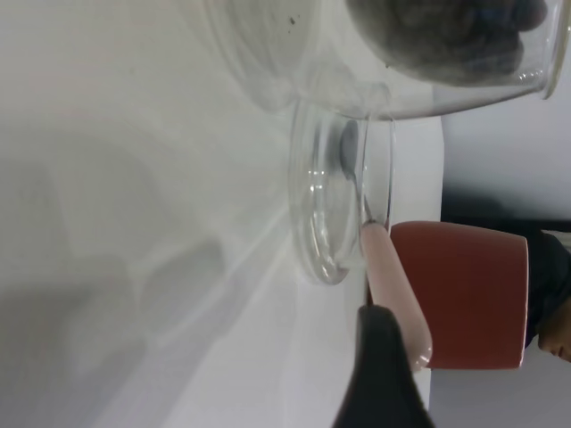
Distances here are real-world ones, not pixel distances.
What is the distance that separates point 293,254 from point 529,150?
0.830m

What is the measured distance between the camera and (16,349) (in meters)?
0.094

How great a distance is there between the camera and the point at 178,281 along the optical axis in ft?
0.462

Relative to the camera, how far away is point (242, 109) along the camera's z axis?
167 mm

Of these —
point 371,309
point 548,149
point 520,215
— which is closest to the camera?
point 371,309

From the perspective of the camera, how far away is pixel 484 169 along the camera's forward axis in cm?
102.7

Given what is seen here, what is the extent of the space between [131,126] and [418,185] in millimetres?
516

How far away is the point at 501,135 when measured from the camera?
2.946 ft

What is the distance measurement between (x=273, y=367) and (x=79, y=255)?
11.9 cm

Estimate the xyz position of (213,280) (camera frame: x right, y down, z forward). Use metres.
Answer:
(-0.023, 0.017, 0.158)

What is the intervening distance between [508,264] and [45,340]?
0.874ft

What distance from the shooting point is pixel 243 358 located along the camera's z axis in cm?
18.3

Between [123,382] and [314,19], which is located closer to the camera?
[123,382]

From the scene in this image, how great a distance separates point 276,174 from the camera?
0.194m

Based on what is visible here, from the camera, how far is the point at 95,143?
0.108 m

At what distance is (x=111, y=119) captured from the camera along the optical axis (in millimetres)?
112

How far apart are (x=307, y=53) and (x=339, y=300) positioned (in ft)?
0.434

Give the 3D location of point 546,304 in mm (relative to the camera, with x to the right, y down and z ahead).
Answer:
(558, 185, 1208)

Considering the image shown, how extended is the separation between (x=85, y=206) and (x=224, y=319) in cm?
7.1

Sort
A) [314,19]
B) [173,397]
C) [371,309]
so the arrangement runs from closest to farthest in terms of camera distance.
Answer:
[371,309] → [173,397] → [314,19]

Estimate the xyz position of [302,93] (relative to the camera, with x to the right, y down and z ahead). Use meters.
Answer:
(0.004, -0.048, 0.208)

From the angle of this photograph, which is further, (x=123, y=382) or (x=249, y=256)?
(x=249, y=256)

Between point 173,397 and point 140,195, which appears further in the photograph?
point 173,397
